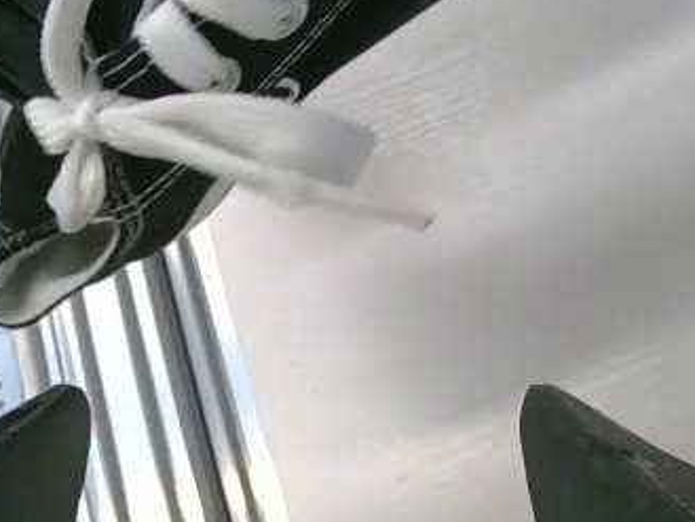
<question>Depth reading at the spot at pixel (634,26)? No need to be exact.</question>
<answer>38 cm</answer>
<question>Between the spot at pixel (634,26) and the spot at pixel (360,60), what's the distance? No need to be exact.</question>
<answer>13 cm</answer>
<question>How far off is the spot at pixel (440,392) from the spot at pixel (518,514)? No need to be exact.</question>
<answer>6 cm</answer>
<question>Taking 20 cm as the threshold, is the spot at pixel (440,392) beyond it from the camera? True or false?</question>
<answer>True</answer>
